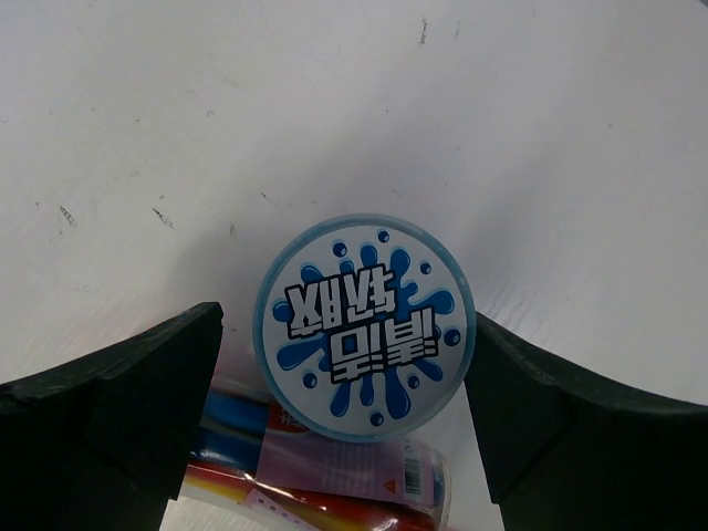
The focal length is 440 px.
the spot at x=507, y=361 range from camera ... 0.10 m
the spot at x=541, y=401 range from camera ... 0.08 m
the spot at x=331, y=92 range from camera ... 0.20 m
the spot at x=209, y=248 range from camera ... 0.18 m
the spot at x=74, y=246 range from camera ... 0.17 m
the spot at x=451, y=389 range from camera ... 0.12 m
